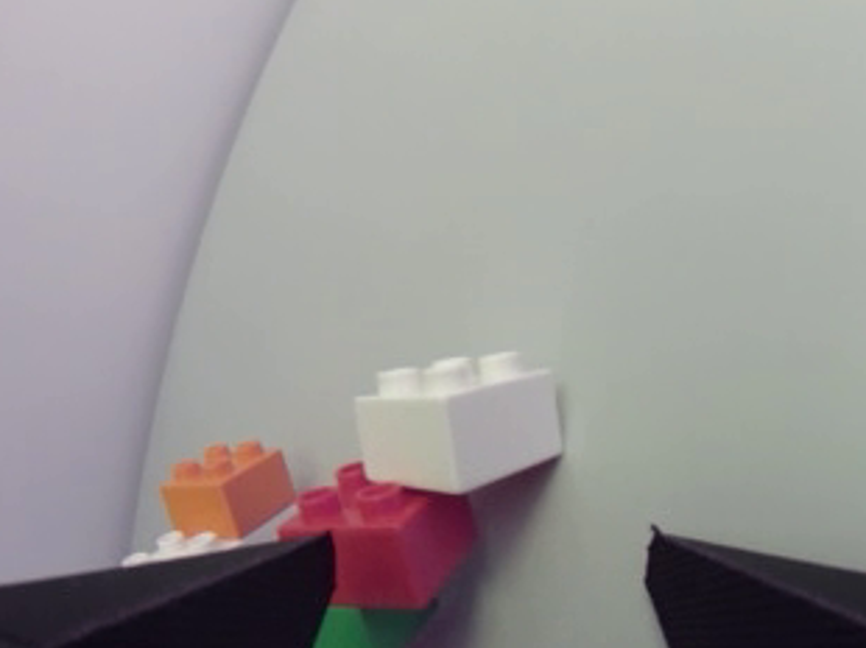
Does reaching the orange brick seen at x=227, y=487 with the camera take a longer move than reaching the white brick seen at x=456, y=428?
a. yes
b. no
a
To make space for a caption beside the white brick seen at x=456, y=428, away from the orange brick seen at x=227, y=487, should the image be padded on the left or right edge?
a. right
b. left
a
A caption banner slides in from one edge of the photo. From which edge, bottom or top, must it come to cover the duplo before the white brick seen at x=456, y=428?
a. bottom
b. top
a
Does moving the white brick seen at x=456, y=428 rightward, as the camera sees it, eat into the gap between it and the orange brick seen at x=227, y=487?
a. yes
b. no
b
